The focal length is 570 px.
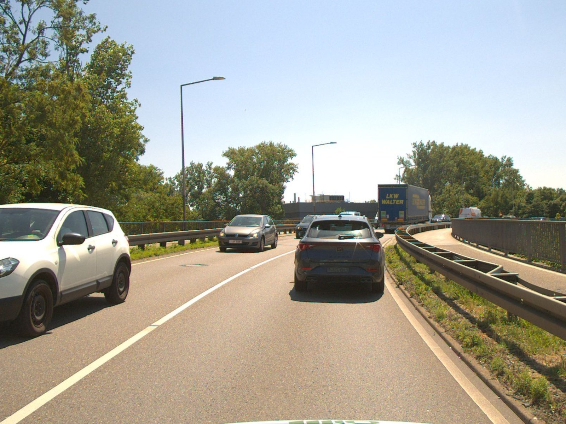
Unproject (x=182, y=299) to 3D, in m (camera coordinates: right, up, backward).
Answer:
(-1.75, -1.44, -9.99)

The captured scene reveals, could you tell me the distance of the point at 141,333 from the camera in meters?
7.19

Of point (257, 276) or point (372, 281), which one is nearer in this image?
point (372, 281)

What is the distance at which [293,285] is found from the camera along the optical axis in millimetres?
11227

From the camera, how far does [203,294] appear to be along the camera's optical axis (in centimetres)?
1063

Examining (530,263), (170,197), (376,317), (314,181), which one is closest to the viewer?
(376,317)

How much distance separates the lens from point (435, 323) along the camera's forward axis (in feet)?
24.9

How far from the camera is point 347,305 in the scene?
30.6 feet

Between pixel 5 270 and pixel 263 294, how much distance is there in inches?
195

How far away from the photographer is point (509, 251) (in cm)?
1673

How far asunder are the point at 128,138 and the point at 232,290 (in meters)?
14.4

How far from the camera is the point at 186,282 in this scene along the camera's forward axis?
12.3 metres

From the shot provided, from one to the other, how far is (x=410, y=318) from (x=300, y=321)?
62.4 inches

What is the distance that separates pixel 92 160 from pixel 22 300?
54.8 feet

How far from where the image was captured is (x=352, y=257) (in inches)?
386

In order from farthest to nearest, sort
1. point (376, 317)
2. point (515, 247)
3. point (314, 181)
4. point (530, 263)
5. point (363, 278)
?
point (314, 181) → point (515, 247) → point (530, 263) → point (363, 278) → point (376, 317)

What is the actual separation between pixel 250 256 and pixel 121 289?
10751mm

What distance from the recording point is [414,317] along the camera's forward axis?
27.0ft

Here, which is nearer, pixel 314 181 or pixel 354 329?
pixel 354 329

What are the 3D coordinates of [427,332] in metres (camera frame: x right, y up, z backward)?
(1.82, -1.45, -7.14)

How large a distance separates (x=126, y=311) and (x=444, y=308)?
4706 mm

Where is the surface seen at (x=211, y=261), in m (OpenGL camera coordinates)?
(-2.23, -1.48, -17.97)

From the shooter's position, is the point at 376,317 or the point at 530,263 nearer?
the point at 376,317
